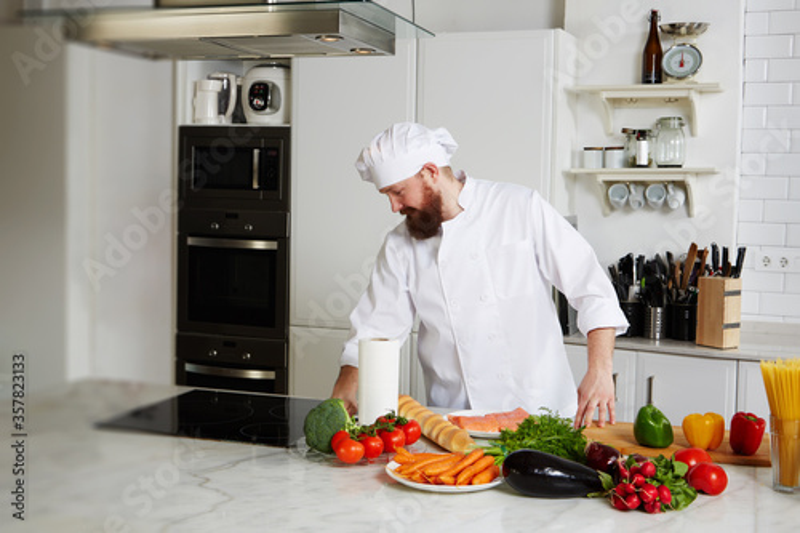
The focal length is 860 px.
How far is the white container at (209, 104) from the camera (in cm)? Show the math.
Edges: (208, 79), (205, 124)
Real size ≈ 21.8 cm
Apparent size = √((208 - 205)² + (124 - 79)²) = 45 px
Depth = focal length · real size / apparent size = 860 · 21.8 / 45 = 416.6 cm
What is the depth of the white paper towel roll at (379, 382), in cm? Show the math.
Edges: (373, 338), (372, 424)
Real size ≈ 20.0 cm
Apparent size = √((373 - 372)² + (424 - 338)²) = 86 px
Depth = focal length · real size / apparent size = 860 · 20.0 / 86 = 200.0 cm
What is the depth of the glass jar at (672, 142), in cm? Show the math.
Edges: (671, 116), (669, 167)
Real size ≈ 22.5 cm
Apparent size = √((671 - 669)² + (167 - 116)²) = 51 px
Depth = focal length · real size / apparent size = 860 · 22.5 / 51 = 379.4 cm
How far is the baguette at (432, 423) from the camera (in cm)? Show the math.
Edges: (398, 399), (476, 448)
Real size ≈ 21.4 cm
Apparent size = √((476 - 398)² + (448 - 399)²) = 92 px
Depth = focal length · real size / apparent size = 860 · 21.4 / 92 = 200.0 cm
